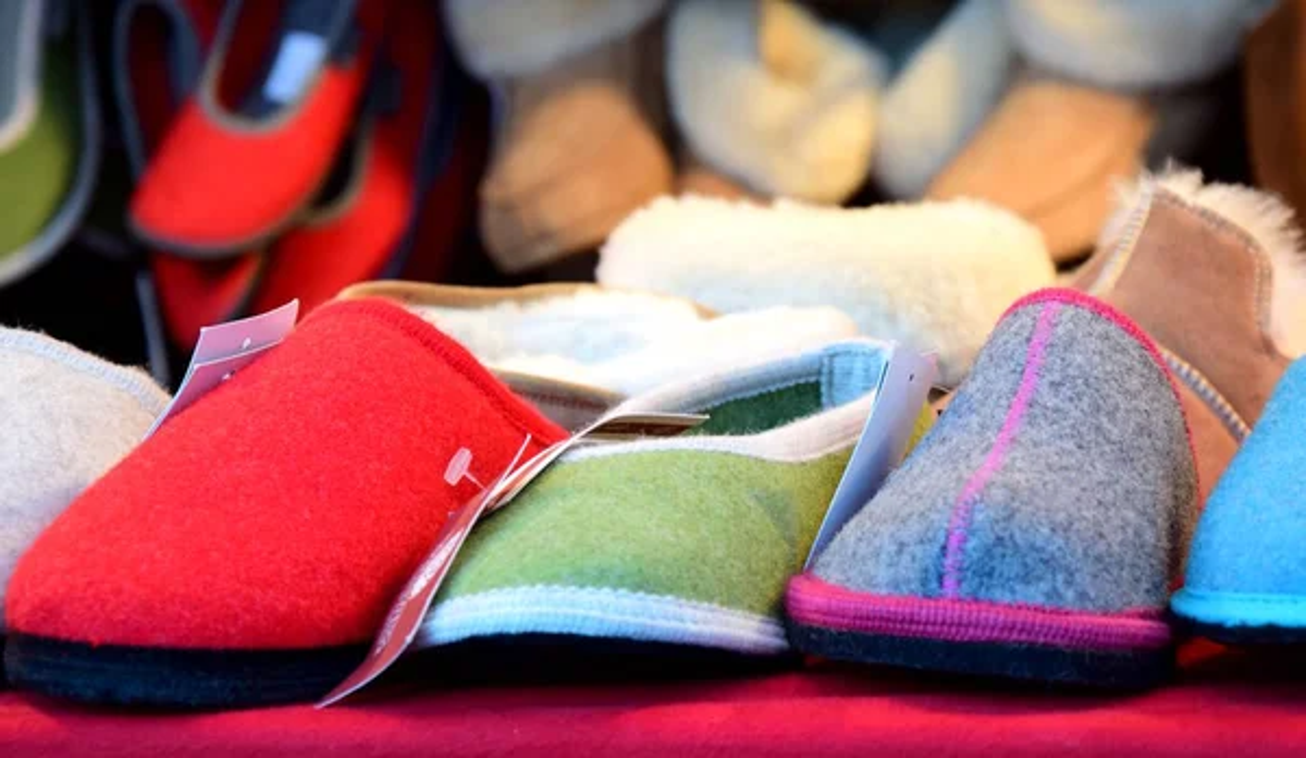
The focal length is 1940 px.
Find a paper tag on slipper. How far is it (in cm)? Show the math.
Position in the image: (471, 515)
Endpoints: (318, 702), (697, 414)
Apparent span = √((697 − 318)² + (702 − 414)²) = 476 px
Physical span ≈ 12.6 cm
Depth = focal length × physical span / apparent span = 1940 × 12.6 / 476 = 51.4 cm
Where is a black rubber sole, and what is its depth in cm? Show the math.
Position in the image: (995, 661)
Endpoints: (791, 639), (1169, 674)
Apparent span = √((1169 − 791)² + (674 − 639)²) = 380 px
Physical span ≈ 9.3 cm
Depth = focal length × physical span / apparent span = 1940 × 9.3 / 380 = 47.5 cm
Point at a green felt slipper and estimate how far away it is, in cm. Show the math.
Position in the image: (673, 515)
Endpoints: (421, 645), (886, 362)
Apparent span = √((886 − 421)² + (645 − 362)²) = 544 px
Physical span ≈ 14.9 cm
Depth = focal length × physical span / apparent span = 1940 × 14.9 / 544 = 53.1 cm
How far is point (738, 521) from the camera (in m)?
0.539
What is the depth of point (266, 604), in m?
0.490
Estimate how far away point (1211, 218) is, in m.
0.651
